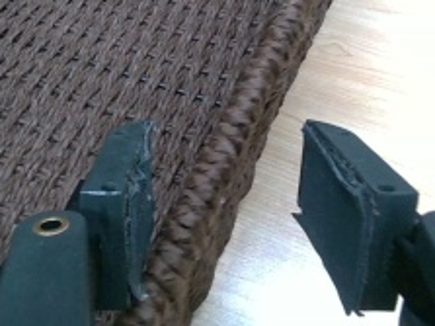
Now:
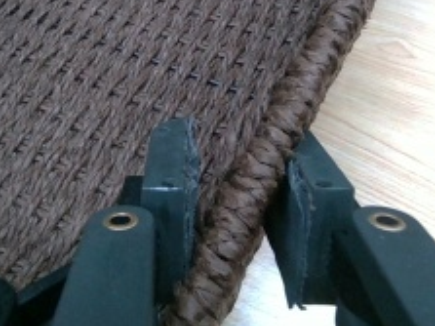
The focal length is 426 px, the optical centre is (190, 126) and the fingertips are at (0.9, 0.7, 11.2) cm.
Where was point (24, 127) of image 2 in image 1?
[4, 140]
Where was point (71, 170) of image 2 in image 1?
[50, 178]
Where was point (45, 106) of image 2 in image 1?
[24, 120]
